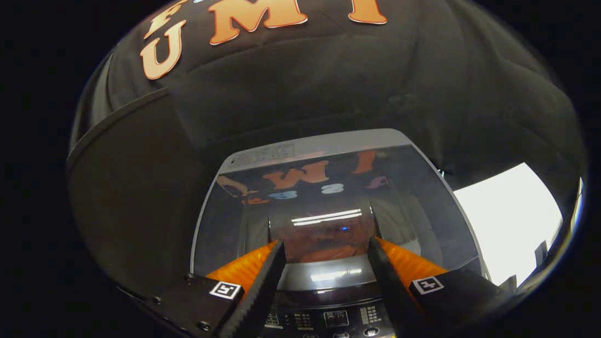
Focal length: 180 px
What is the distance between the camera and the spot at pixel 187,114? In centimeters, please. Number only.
64.8

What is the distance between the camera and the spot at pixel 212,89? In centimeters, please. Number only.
58.1

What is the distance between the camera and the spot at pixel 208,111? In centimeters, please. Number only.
64.9

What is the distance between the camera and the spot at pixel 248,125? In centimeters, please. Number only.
70.3

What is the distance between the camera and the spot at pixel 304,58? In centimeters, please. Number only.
52.5

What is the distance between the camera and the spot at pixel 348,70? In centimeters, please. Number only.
55.8

